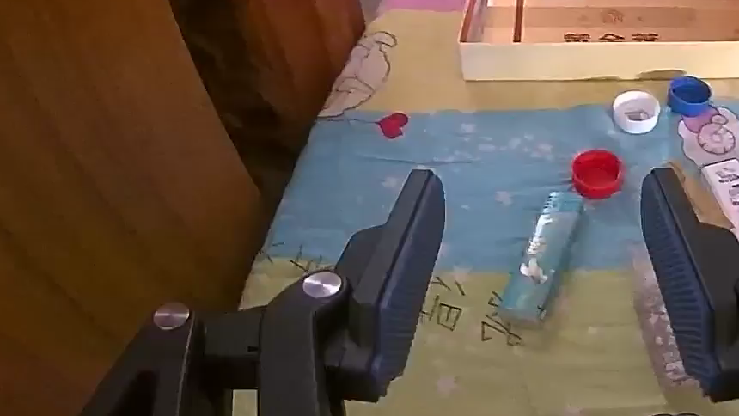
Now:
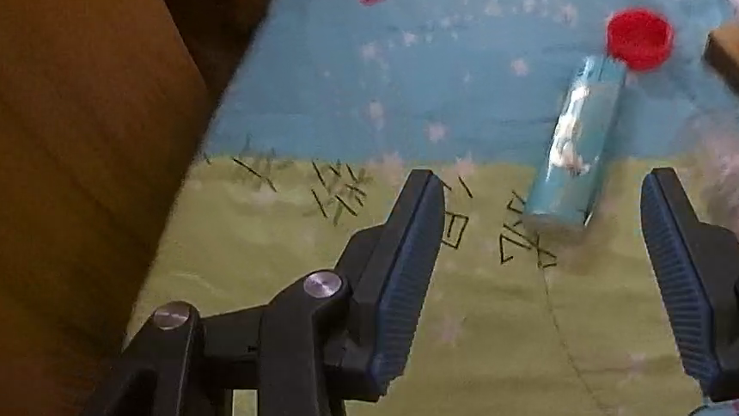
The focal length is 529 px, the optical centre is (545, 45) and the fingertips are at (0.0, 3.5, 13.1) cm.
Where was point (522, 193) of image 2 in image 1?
[500, 293]
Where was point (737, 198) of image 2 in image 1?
[650, 302]
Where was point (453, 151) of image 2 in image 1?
[451, 261]
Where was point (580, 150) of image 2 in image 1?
[541, 264]
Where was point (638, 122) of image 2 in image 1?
[589, 242]
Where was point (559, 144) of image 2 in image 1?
[527, 259]
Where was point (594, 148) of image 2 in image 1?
[551, 263]
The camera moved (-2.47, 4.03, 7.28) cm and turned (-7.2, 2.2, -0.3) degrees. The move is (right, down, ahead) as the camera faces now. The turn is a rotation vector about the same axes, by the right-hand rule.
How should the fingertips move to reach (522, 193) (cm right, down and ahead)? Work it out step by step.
Match in image 1: (500, 293)
Lens distortion: too large to triangulate
Estimated depth: about 18.5 cm
Right of the camera = (x - centre x) * depth / focal length = (522 - 545) * 18.5 / 529 = -0.8 cm
Down from the camera = (y - centre y) * depth / focal length = (193 - 45) * 18.5 / 529 = 5.2 cm
Offset = (right, down, depth) - fingertips = (-0.8, 5.2, 18.5) - (0.0, 3.5, 13.1) = (-0.8, 1.7, 5.4) cm
Would the fingertips close on that exact spot? no
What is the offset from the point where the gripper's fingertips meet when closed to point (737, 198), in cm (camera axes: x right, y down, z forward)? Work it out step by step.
Match in image 1: (650, 302)
Lens distortion: significant, but it mostly cancels in the depth
Without the rotation = (650, 302) rotated by (7.2, -2.2, 0.3) degrees = (623, 223)
Shift in x = 623 - 737 = -114 px
Pixels from centre = 623 - 545 = 78 px
Depth = (focal length * move right - pixels from centre * move ahead) / shift = (529 * (-2.47) - 78 * 7.28) / (-114) = (-1306.63 - 567.84) / (-114) = -1874.47 / (-114) = 16.4 cm
Right of the camera: about 6.5 cm
Down from the camera: about 5.2 cm
Offset = (right, down, depth) - fingertips = (6.5, 5.2, 16.4) - (0.0, 3.5, 13.1) = (6.5, 1.7, 3.3) cm
Would the fingertips close on that exact spot? no
